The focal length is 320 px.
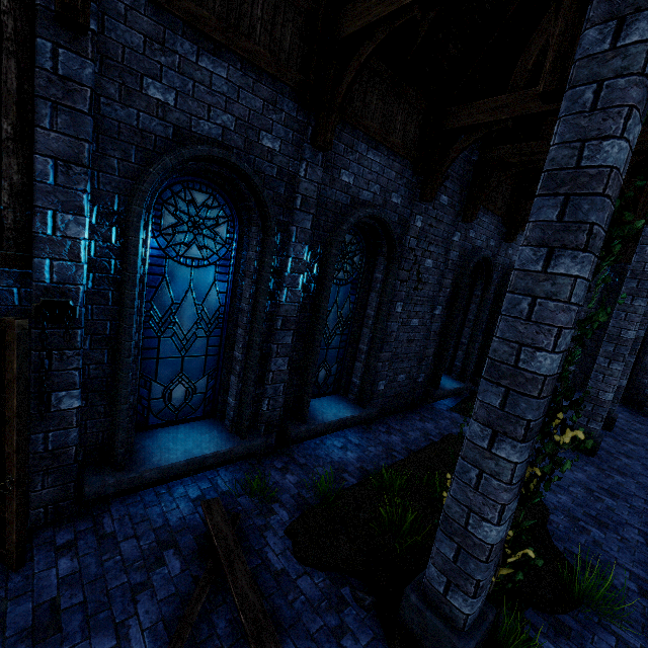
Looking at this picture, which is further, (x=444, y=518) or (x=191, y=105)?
(x=191, y=105)

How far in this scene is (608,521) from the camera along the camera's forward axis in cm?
589

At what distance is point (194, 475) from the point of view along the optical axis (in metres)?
5.14

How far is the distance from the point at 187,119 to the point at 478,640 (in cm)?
624

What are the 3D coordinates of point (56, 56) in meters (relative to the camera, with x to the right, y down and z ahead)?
(-2.45, -2.45, 2.96)

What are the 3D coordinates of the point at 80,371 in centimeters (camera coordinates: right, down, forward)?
(-281, 54, 373)

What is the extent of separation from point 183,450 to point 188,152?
13.0ft

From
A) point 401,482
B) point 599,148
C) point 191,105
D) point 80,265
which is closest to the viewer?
point 599,148

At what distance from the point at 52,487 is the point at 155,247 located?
315cm

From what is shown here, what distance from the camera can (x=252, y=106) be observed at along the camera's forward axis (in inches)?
168

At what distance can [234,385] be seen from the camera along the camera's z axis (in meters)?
5.18

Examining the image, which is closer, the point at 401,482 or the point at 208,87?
the point at 208,87

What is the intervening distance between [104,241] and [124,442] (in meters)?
2.44

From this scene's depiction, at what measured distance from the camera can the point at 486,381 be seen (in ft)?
9.48

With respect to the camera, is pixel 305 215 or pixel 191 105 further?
pixel 305 215

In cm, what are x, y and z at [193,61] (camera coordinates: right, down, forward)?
(-149, -301, 372)

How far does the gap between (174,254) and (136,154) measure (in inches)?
50.6

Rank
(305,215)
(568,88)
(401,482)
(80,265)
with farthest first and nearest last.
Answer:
1. (401,482)
2. (305,215)
3. (80,265)
4. (568,88)

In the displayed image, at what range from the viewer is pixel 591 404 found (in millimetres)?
8422

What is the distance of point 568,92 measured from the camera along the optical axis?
2.49m

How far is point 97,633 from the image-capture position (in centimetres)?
295

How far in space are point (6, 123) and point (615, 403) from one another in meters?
15.0

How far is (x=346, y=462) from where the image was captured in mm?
6230
